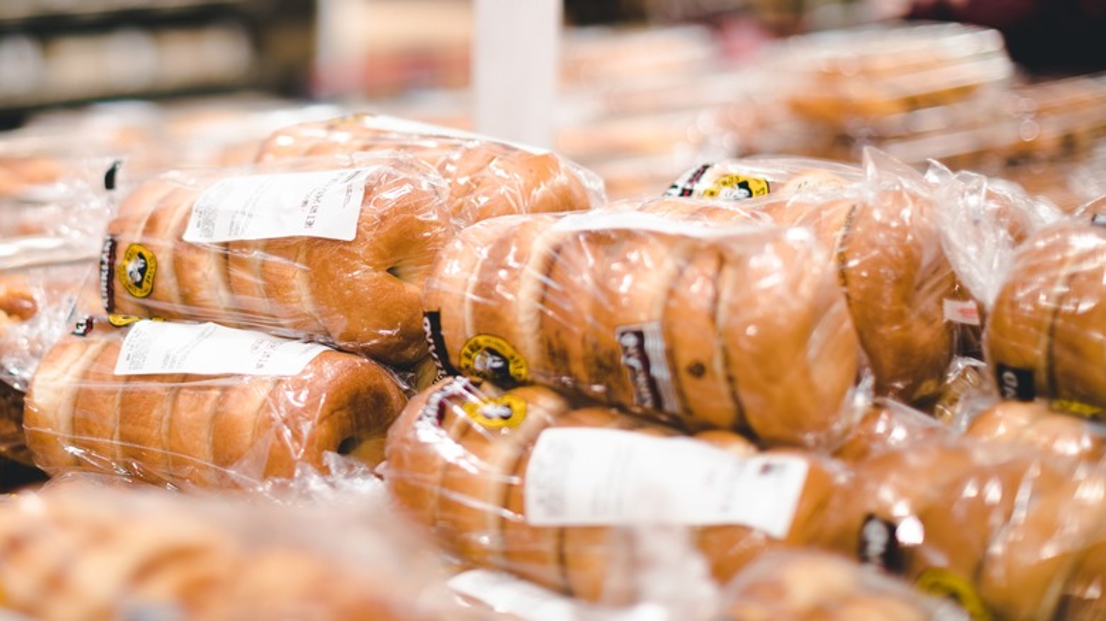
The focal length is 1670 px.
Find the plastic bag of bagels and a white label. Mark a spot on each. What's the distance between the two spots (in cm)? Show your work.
Plastic bag of bagels: pixel (589, 488), depth ≈ 70.7 cm
White label: pixel (655, 482), depth ≈ 69.8 cm
Gap across the image ≈ 2.8 cm
Depth gap = 70.7 - 69.8 = 0.9 cm
Straight-line distance = √(gap across the image² + depth gap²) = √(2.8² + 0.9²) = 2.9 cm
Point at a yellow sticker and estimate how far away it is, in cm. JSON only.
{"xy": [492, 362], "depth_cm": 78.7}
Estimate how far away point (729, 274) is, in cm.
72.5
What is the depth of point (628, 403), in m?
0.75
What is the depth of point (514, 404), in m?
0.76
